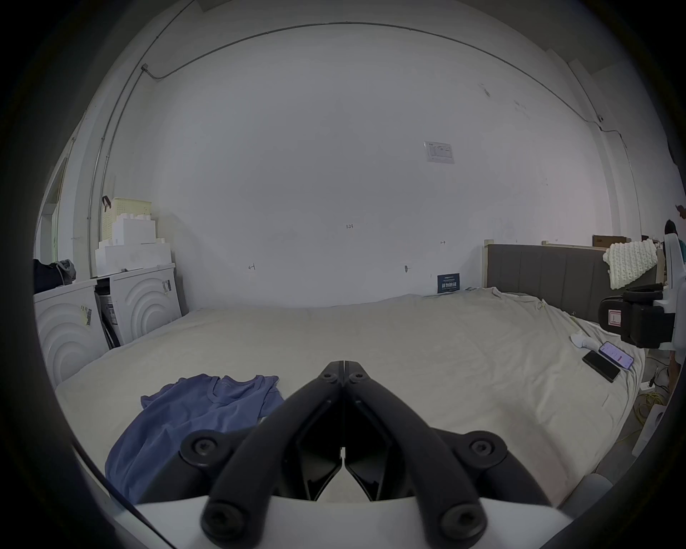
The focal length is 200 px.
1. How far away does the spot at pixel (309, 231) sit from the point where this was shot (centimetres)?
119.8
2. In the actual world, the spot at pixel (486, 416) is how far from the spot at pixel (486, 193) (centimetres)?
147.2
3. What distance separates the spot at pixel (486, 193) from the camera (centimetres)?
117.3
